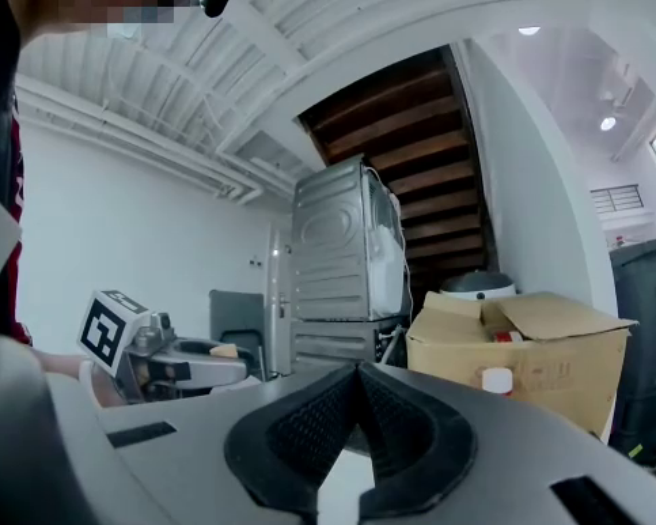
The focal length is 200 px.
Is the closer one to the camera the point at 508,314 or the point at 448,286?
the point at 508,314

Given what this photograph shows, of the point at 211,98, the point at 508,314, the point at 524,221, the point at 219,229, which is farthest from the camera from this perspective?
the point at 219,229

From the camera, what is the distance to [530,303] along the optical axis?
0.49 meters

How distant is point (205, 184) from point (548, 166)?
2713 millimetres

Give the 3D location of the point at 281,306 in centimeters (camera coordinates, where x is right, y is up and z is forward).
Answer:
(-60.9, -57.3, 267.8)

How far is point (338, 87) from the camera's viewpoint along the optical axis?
3.815ft

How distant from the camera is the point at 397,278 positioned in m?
0.98

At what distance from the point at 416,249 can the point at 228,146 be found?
2.16 meters

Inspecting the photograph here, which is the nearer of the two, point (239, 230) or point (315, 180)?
point (315, 180)

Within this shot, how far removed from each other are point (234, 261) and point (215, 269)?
0.25 m

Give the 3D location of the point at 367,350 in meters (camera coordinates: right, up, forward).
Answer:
(0.156, -0.369, 0.810)

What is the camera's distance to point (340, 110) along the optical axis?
1425 millimetres

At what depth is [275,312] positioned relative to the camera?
2.58 metres

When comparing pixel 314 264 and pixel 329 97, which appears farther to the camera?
pixel 329 97

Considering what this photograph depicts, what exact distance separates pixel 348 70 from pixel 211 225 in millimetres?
1985

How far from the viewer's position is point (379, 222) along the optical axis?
101.6 centimetres

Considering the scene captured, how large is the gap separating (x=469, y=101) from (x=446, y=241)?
4.595ft

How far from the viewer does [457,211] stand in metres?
1.71

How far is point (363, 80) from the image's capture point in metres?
1.31

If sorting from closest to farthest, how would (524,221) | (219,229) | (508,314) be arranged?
1. (508,314)
2. (524,221)
3. (219,229)

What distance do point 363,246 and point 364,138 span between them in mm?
1137

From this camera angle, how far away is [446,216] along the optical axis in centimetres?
183.1

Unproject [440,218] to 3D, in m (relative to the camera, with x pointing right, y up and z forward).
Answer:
(1.141, 0.458, 1.862)
